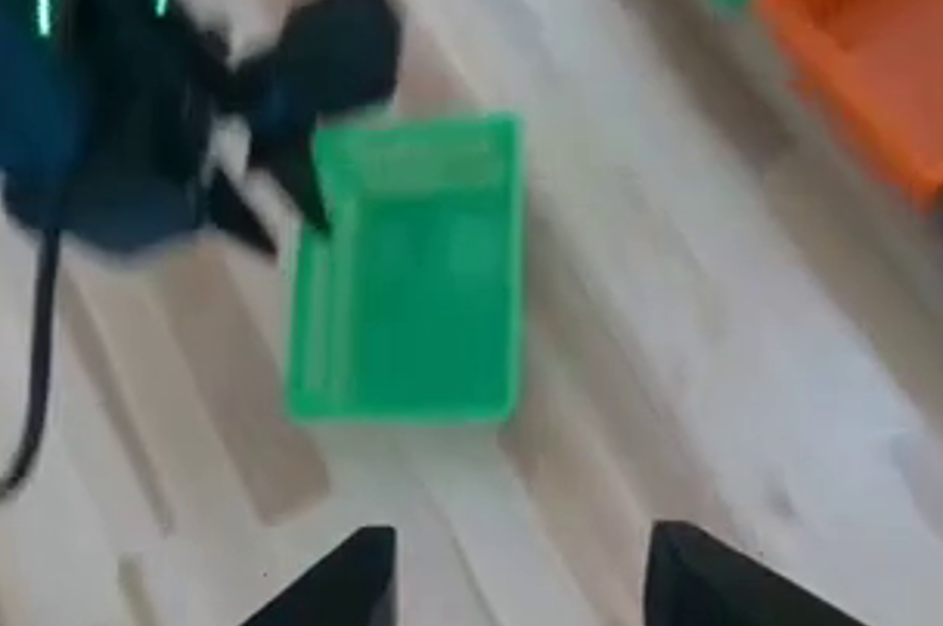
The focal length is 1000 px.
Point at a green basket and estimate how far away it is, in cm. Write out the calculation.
Location: (411, 280)
Edges: (406, 125), (406, 419)
Apparent size = 419 - 125 = 294 px
Physical size ≈ 15.3 cm
Distance = focal length × physical size / apparent size = 1000 × 15.3 / 294 = 52.0 cm
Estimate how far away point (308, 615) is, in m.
0.08
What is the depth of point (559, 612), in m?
0.48
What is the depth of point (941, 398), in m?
0.46
